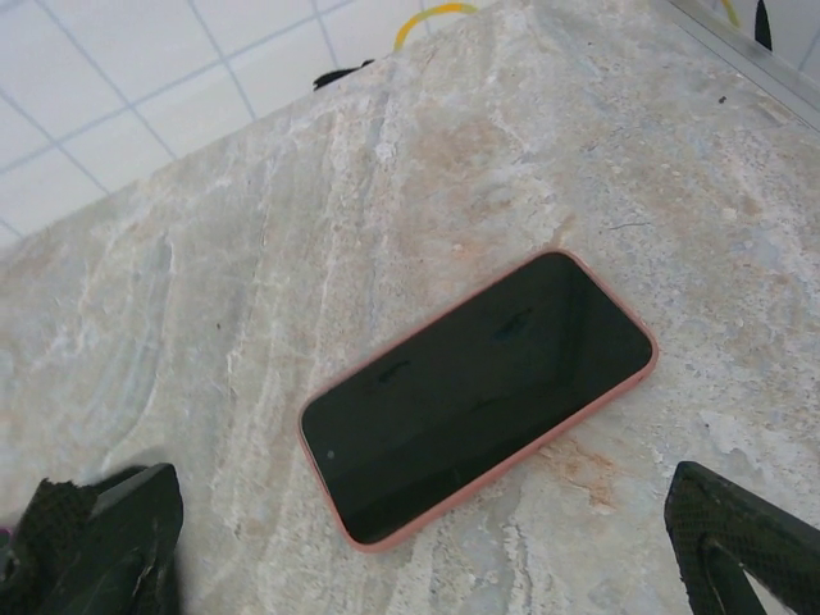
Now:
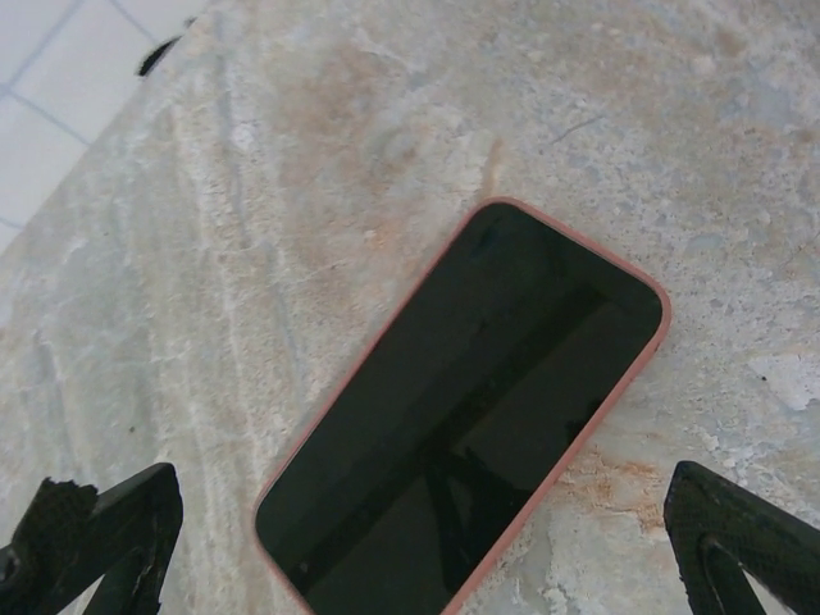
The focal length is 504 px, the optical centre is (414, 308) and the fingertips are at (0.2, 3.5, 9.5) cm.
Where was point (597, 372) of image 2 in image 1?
[594, 381]
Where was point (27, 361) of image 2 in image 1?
[148, 252]
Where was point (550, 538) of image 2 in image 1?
[521, 491]
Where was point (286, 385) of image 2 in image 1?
[356, 330]
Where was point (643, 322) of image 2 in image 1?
[637, 359]
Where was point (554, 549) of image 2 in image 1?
[521, 499]
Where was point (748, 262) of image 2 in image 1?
[720, 347]
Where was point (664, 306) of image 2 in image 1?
[654, 354]
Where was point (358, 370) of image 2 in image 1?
[414, 335]
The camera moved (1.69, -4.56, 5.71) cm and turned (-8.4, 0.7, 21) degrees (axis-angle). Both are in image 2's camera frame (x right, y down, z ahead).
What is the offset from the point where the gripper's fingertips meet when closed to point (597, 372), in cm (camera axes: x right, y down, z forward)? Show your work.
Match in image 1: (594, 381)
Lens distortion: small
With the camera's turn undone = (594, 381) rotated by (8.4, -0.7, -21) degrees = (588, 240)
Shift in y = 240 - 372 = -132 px
Pixels from centre = 240 - 308 = -68 px
Depth = (focal length × move down - pixels from centre × move ahead) / shift = (504 × (-4.56) - (-68) × 5.71) / (-132) = (-2298.24 - (-388.28)) / (-132) = -1909.96 / (-132) = 14.5 cm
Right of the camera = (x - centre x) × depth / focal length = (597 - 414) × 14.5 / 504 = 5.3 cm
Down from the camera = (y - centre y) × depth / focal length = (372 - 308) × 14.5 / 504 = 1.8 cm
From the fingertips = (right, down, depth) - fingertips = (5.3, 1.8, 14.5) - (0.2, 3.5, 9.5) = (5.1, -1.7, 5.0) cm
Between the fingers? no
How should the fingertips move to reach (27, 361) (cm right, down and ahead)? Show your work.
Match in image 1: (148, 252)
Lens distortion: small
With the camera's turn undone = (148, 252) rotated by (8.4, -0.7, -21) degrees = (121, 280)
Shift in x = 121 - 27 = 94 px
Pixels from centre = 121 - 414 = -293 px
Depth = (focal length × move right - pixels from centre × move ahead) / shift = (504 × 1.69 - (-293) × 5.71) / 94 = (851.76 - (-1673.03)) / 94 = 2524.79 / 94 = 26.9 cm
Right of the camera ≈ -21.0 cm
Down from the camera ≈ 2.9 cm
From the fingertips = (right, down, depth) - fingertips = (-21.0, 2.9, 26.9) - (0.2, 3.5, 9.5) = (-21.2, -0.6, 17.4) cm
Between the fingers? no
